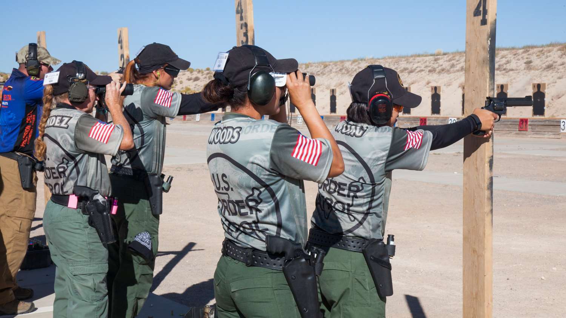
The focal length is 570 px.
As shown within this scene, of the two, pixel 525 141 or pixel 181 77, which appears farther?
pixel 181 77

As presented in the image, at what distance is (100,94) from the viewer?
135 inches

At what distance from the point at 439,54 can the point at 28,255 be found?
177 feet

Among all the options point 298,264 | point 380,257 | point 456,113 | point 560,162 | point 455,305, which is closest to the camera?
point 298,264

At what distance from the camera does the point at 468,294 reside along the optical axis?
128 inches

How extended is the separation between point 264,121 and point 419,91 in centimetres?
4915

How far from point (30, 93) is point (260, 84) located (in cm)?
304

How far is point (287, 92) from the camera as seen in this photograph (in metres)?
2.54

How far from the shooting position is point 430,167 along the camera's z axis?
529 inches

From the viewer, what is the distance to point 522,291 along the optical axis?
5.14 m

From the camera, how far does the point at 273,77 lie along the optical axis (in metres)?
2.28

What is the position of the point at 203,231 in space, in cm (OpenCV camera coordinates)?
(-106, 97, 766)

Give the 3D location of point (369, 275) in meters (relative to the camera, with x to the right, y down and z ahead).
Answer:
(0.42, 0.56, 2.76)

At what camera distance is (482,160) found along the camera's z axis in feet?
10.3

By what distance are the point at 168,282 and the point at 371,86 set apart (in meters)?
3.48

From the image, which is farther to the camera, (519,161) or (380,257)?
(519,161)

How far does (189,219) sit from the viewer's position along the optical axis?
8383mm

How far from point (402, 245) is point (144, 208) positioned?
3846 millimetres

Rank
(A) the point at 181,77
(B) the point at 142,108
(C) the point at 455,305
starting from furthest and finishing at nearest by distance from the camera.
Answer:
(A) the point at 181,77
(C) the point at 455,305
(B) the point at 142,108

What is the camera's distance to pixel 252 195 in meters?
2.26

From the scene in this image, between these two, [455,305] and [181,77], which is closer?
[455,305]

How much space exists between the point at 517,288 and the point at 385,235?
2375 millimetres

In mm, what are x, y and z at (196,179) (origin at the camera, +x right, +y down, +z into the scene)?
(-1799, 427, 11906)
